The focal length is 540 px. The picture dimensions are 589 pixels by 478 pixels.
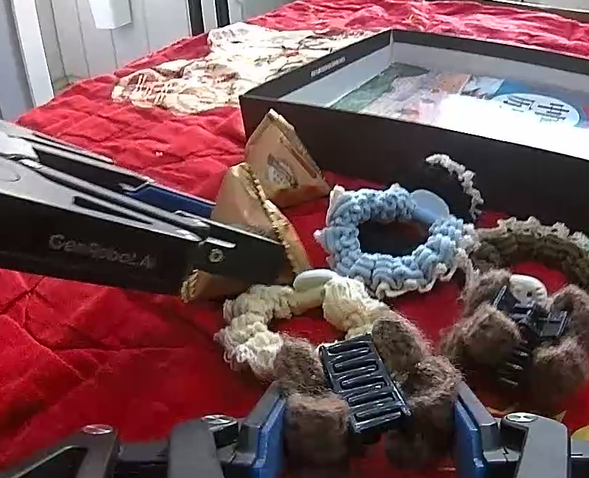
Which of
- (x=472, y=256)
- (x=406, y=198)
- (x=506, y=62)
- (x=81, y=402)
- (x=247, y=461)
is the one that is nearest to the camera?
(x=247, y=461)

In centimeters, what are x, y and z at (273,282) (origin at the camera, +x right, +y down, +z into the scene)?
(-0.9, 1.7, 22.0)

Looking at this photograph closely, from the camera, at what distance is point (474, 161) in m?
0.28

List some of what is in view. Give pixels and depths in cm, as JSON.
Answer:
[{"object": "brown furry hair clip", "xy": [367, 387], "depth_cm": 12.7}, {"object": "cream scrunchie", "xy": [290, 307], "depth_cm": 22.4}, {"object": "olive scrunchie", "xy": [558, 248], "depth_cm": 23.2}, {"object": "blue scrunchie", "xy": [396, 233], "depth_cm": 24.2}]

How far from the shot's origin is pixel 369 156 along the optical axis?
316mm

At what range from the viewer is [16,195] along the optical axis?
125mm

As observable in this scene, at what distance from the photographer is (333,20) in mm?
718

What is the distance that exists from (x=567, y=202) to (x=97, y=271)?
221 mm

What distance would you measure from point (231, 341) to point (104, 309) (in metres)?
0.08

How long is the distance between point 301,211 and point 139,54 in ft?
9.81

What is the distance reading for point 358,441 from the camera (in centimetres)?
12.0

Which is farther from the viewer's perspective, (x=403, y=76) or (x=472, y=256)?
(x=403, y=76)

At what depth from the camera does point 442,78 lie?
0.45 metres

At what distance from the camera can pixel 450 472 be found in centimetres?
15.4

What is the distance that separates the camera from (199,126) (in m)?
0.43

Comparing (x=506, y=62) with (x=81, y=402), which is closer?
(x=81, y=402)

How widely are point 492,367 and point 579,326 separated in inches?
1.36

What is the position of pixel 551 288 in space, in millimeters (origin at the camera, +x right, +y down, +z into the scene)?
(112, 21, 222)
